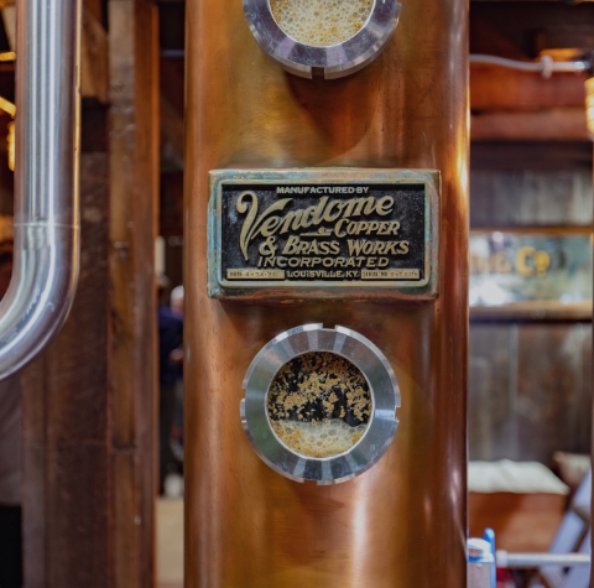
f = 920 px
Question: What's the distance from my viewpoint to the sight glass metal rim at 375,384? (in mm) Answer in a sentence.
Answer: The sight glass metal rim at 375,384 lies at roughly 767 mm from the camera.

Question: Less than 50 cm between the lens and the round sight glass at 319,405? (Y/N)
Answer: N.

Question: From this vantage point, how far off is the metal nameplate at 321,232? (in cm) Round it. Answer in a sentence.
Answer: The metal nameplate at 321,232 is at a depth of 77 cm.

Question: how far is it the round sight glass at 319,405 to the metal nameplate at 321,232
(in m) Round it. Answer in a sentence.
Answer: In the real scene, the round sight glass at 319,405 and the metal nameplate at 321,232 are separated by 0.15 m, point to point.

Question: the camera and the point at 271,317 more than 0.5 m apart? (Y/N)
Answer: Y.

